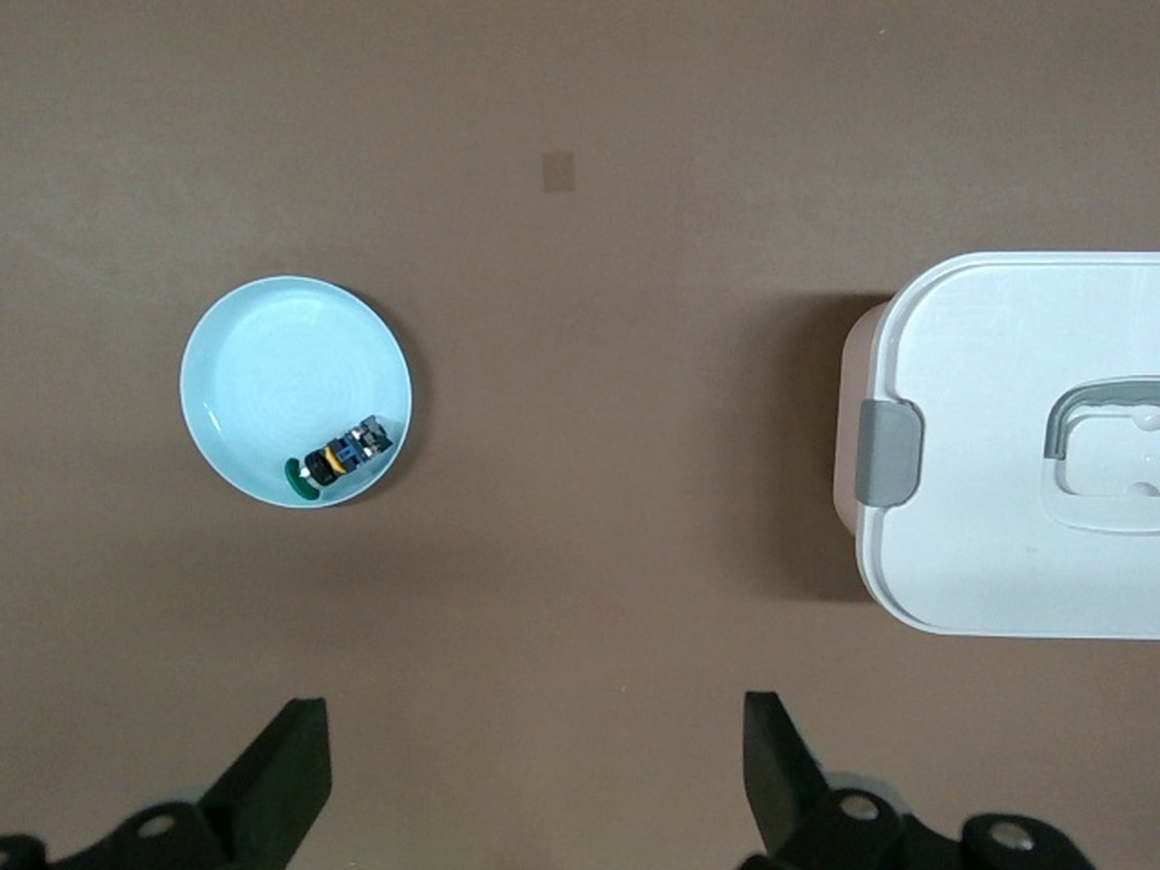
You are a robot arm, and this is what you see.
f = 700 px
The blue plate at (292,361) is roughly 18.6 cm across.
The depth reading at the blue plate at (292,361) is 57.0 cm.
